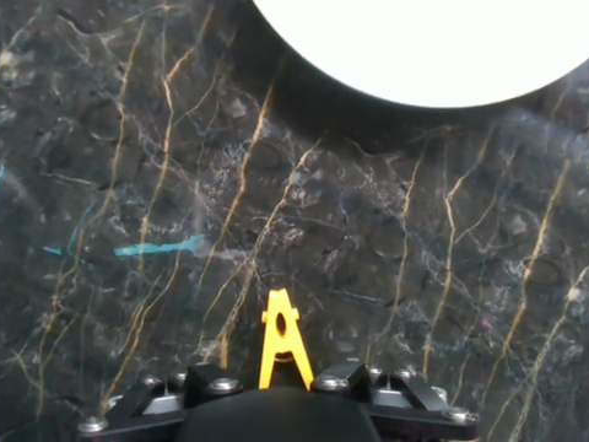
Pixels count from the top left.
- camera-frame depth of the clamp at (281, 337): 0.263 meters
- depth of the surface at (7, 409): 0.263 meters
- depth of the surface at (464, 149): 0.276 meters
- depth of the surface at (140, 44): 0.268 meters
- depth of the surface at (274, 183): 0.271 meters
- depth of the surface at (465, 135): 0.276 meters
